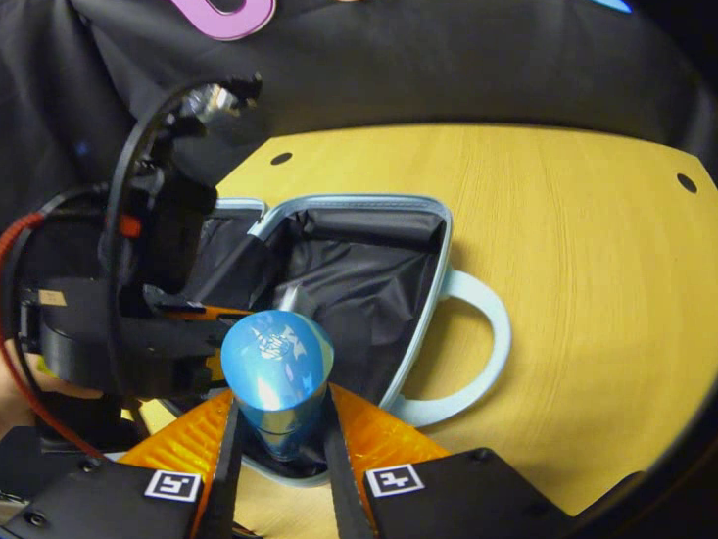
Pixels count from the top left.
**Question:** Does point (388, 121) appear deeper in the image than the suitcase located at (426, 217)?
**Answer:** yep

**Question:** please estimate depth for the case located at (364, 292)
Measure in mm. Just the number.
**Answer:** 365

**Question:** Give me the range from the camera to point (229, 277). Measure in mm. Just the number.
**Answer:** 329

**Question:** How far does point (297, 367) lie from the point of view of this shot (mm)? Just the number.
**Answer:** 87

